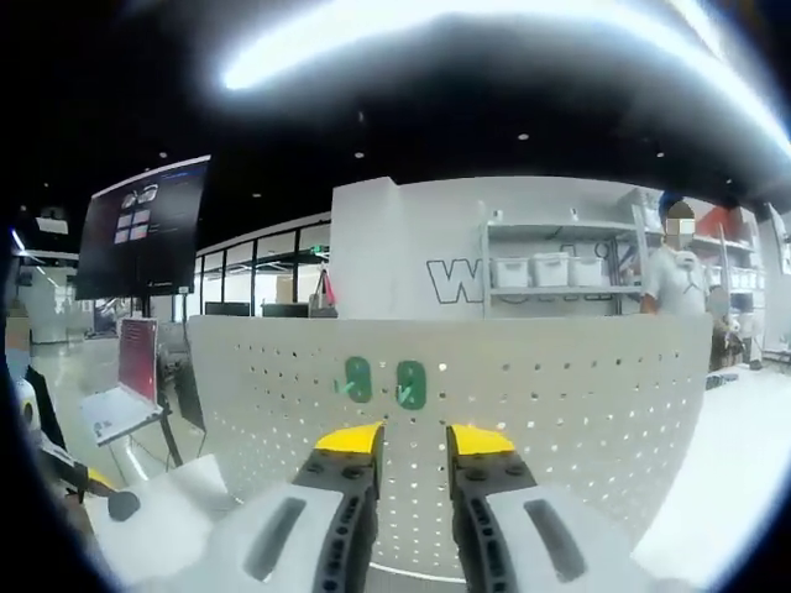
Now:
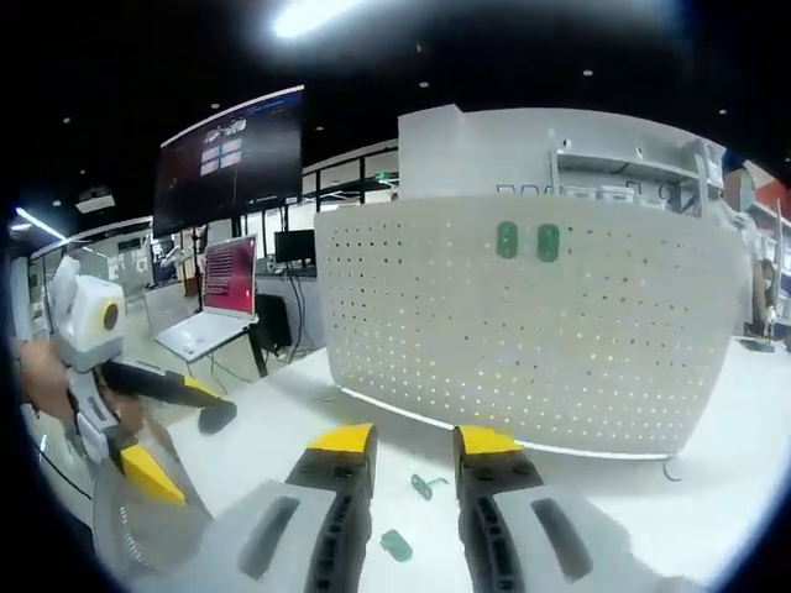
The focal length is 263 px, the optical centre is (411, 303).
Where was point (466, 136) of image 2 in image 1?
[398, 210]
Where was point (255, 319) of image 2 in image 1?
[158, 409]
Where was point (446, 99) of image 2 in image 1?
[381, 171]
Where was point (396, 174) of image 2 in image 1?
[328, 249]
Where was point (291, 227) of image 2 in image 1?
[226, 298]
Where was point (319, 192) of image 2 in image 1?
[255, 261]
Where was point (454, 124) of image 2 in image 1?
[387, 197]
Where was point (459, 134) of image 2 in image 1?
[391, 208]
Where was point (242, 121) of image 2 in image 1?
[153, 190]
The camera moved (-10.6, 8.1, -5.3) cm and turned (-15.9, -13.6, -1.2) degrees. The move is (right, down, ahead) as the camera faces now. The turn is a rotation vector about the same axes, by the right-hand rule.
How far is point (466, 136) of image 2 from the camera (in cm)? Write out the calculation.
Match in image 1: (398, 210)
Lens distortion: too large to triangulate
Depth by eye: about 251.0 cm
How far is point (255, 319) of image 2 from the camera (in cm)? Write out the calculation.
Match in image 1: (158, 409)
Lens distortion: too large to triangulate
Depth by eye: about 65.5 cm
